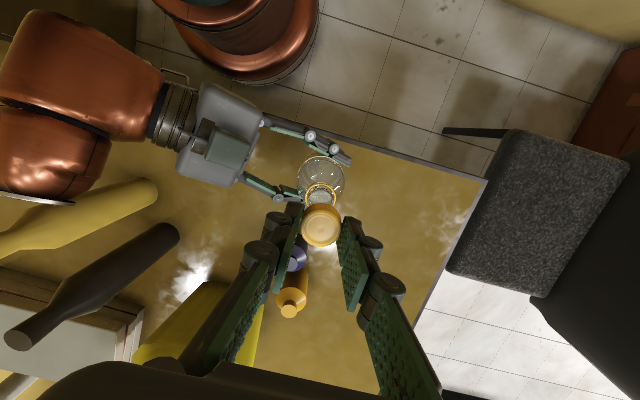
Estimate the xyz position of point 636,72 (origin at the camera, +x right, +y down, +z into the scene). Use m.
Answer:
(1.202, -0.484, 0.940)

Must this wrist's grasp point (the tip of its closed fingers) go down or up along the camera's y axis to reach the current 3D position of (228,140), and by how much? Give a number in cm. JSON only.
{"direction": "up", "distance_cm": 8.0}

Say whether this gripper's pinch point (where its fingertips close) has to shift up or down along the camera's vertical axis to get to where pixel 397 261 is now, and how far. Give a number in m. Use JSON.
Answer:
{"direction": "down", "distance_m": 0.100}

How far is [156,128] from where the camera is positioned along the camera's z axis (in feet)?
0.726

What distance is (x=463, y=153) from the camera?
1.142 metres

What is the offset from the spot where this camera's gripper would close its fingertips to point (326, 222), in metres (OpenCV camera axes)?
(0.004, -0.009, 0.009)

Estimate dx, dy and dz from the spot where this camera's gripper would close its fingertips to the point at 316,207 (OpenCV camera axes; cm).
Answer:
(-0.3, -1.9, 1.0)

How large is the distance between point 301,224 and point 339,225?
0.027 m

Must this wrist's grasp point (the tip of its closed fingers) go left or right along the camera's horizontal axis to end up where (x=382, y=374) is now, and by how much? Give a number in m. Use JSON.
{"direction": "right", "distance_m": 0.022}

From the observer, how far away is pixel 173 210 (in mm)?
475

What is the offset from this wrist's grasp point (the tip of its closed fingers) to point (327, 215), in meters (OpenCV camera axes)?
(0.005, -0.014, 0.007)

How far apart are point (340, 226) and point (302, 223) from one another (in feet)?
0.090

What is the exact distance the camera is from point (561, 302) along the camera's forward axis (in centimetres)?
76.3

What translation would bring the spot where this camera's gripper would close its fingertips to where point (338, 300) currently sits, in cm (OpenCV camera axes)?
(3.9, 19.2, 36.4)

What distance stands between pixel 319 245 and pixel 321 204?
30mm

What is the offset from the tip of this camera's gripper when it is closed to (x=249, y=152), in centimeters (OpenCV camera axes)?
(-7.1, -7.2, 7.9)

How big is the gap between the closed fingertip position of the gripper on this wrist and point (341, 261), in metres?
0.022

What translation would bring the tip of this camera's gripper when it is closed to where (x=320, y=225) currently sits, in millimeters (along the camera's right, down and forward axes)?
(0, -6, 10)

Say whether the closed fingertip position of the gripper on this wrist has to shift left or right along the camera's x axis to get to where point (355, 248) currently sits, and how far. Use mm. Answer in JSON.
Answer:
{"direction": "right", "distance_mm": 19}

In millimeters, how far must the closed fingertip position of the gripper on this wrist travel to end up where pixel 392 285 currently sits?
68
